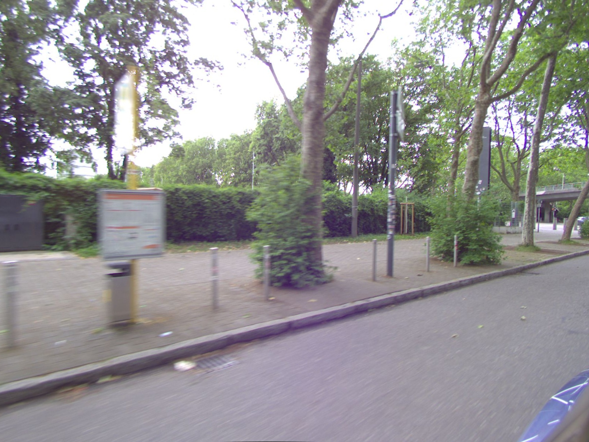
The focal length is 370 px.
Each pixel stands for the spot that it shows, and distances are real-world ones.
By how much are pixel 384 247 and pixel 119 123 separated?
1233 centimetres

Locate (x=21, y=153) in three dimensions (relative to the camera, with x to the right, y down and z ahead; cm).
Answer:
(-1656, -392, 2107)

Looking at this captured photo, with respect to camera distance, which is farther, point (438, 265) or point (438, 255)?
point (438, 255)

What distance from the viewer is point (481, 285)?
9058mm

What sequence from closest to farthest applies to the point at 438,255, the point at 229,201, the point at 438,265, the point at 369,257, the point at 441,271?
the point at 441,271, the point at 438,265, the point at 369,257, the point at 438,255, the point at 229,201

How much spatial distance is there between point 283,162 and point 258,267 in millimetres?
2216

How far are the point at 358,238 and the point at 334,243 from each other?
3001 millimetres

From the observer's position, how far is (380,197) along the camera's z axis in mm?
24071

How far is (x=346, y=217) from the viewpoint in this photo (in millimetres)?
20352

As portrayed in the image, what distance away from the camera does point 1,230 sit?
9961mm

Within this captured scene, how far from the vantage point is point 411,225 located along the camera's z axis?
2528 centimetres

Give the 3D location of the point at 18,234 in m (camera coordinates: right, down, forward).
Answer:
(-8.11, 0.39, 10.22)

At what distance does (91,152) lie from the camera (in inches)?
996

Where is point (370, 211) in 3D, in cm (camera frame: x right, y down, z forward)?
(445, -51, 2186)

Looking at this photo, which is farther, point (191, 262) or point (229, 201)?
point (229, 201)

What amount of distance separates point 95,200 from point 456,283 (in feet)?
36.0

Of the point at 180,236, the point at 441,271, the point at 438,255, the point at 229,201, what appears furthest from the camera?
the point at 229,201

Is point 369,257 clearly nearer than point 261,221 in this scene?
No

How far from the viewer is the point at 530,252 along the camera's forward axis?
15580 millimetres

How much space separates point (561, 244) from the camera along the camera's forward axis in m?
20.7

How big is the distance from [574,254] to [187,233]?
52.5 ft

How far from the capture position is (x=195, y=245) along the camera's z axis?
42.1 ft

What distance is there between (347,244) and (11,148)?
66.3 feet
